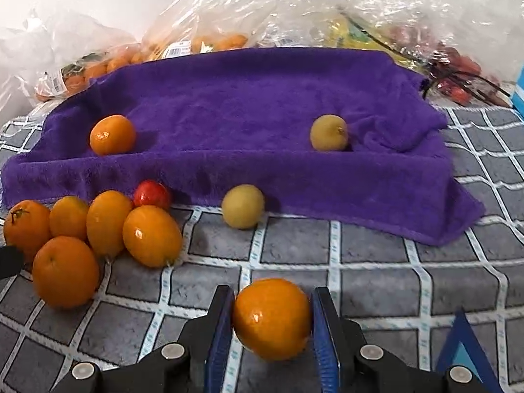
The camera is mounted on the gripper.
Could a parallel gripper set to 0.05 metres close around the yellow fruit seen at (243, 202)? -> yep
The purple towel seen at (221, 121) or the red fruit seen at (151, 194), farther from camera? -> the purple towel
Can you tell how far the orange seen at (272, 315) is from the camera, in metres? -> 0.100 metres
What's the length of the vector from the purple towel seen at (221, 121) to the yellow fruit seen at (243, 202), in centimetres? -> 12.1 centimetres
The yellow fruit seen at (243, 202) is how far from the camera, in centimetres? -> 16.3 centimetres
